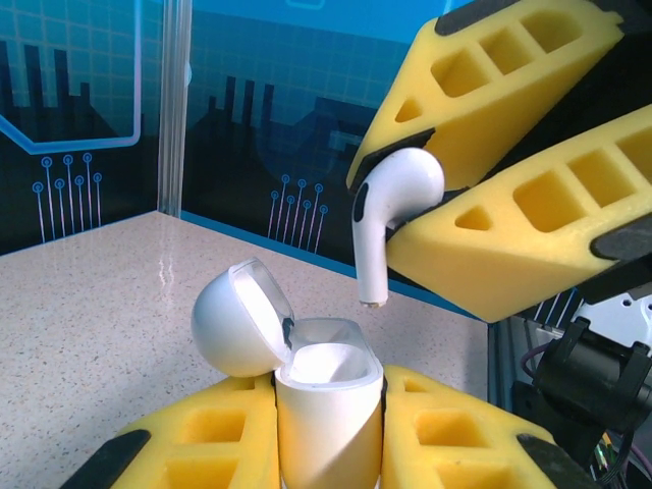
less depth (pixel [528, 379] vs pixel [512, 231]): pixel [512, 231]
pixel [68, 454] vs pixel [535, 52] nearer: pixel [535, 52]
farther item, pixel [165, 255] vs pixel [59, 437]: pixel [165, 255]
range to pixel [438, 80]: 9 cm
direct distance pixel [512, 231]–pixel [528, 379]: 56 cm
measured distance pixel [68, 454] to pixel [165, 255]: 39 cm
